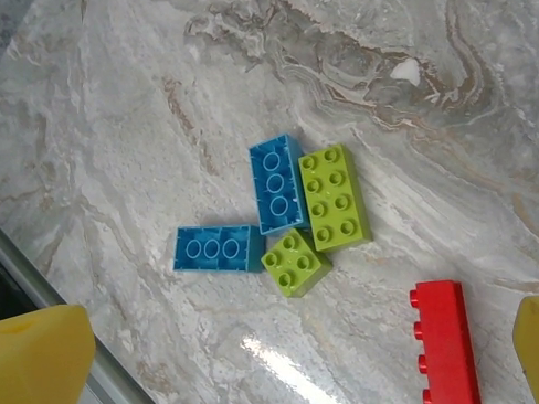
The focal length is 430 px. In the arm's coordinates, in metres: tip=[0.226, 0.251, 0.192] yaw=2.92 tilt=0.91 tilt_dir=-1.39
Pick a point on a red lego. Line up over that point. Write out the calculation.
Red lego: pixel (453, 397)
Going straight down, the gripper lands at: (434, 321)
Gap right in the image ≈ 0.005 m
Gap up in the image ≈ -0.035 m
Image right, in the arm's axes = (cos(yaw), sin(yaw)) = (cos(2.92), sin(2.92)) = (-0.976, 0.220)
Image up, in the arm's axes = (-sin(yaw), cos(yaw)) = (-0.220, -0.976)
Move = gap right × image right + gap up × image up = 0.005 × (-0.976, 0.220) + (-0.035) × (-0.220, -0.976) = (0.003, 0.035) m
Goal = tip + move = (0.226, 0.251) + (0.003, 0.035) = (0.229, 0.286) m
Length of the move = √(0.003² + 0.035²) = 0.035 m
Lined up already (within 0.02 m)? 0.035 ≥ 0.02, so no
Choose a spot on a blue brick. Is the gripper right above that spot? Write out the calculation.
Blue brick: pixel (229, 248)
Going straight down, the gripper lands at: (434, 321)
Gap right in the image ≈ -0.134 m
Gap up in the image ≈ 0.050 m
Image right, in the arm's axes = (cos(yaw), sin(yaw)) = (cos(2.92), sin(2.92)) = (-0.976, 0.220)
Image up, in the arm's axes = (-sin(yaw), cos(yaw)) = (-0.220, -0.976)
Move = gap right × image right + gap up × image up = -0.134 × (-0.976, 0.220) + 0.050 × (-0.220, -0.976) = (0.120, -0.078) m
Goal = tip + move = (0.226, 0.251) + (0.120, -0.078) = (0.346, 0.173) m
Length of the move = √(0.120² + (-0.078)²) = 0.143 m
Lined up (within 0.02 m)? 0.143 ≥ 0.02, so no
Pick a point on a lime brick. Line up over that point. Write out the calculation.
Lime brick: pixel (330, 180)
Going straight down, the gripper lands at: (434, 321)
Gap right in the image ≈ -0.055 m
Gap up in the image ≈ 0.085 m
Image right, in the arm's axes = (cos(yaw), sin(yaw)) = (cos(2.92), sin(2.92)) = (-0.976, 0.220)
Image up, in the arm's axes = (-sin(yaw), cos(yaw)) = (-0.220, -0.976)
Move = gap right × image right + gap up × image up = -0.055 × (-0.976, 0.220) + 0.085 × (-0.220, -0.976) = (0.035, -0.095) m
Goal = tip + move = (0.226, 0.251) + (0.035, -0.095) = (0.261, 0.156) m
Length of the move = √(0.035² + (-0.095)²) = 0.101 m
Lined up already (within 0.02 m)? 0.101 ≥ 0.02, so no
